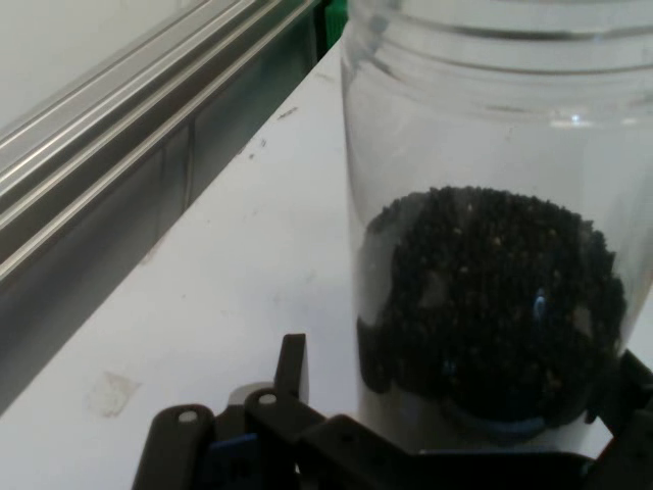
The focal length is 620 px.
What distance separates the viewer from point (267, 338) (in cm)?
27.8

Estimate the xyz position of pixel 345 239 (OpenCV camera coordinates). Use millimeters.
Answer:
(10, -3, 325)

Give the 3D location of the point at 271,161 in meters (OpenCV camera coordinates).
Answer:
(-0.035, -0.052, 0.385)

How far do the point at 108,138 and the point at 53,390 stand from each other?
25.5 centimetres

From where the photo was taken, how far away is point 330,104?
43.5cm

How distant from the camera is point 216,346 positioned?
276 millimetres

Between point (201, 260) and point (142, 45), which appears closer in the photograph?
point (201, 260)

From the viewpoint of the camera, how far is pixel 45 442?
0.808 feet

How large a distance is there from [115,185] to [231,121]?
311 millimetres

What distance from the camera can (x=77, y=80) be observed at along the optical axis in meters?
0.524

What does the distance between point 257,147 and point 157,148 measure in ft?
0.555

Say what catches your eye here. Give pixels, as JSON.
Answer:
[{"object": "jar", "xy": [490, 276]}]

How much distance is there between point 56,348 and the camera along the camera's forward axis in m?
0.569

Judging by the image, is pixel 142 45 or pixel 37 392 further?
pixel 142 45

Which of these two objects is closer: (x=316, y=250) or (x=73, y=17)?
(x=316, y=250)

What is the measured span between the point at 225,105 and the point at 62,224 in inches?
14.05

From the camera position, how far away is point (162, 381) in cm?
26.5

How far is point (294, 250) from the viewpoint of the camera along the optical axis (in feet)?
1.054
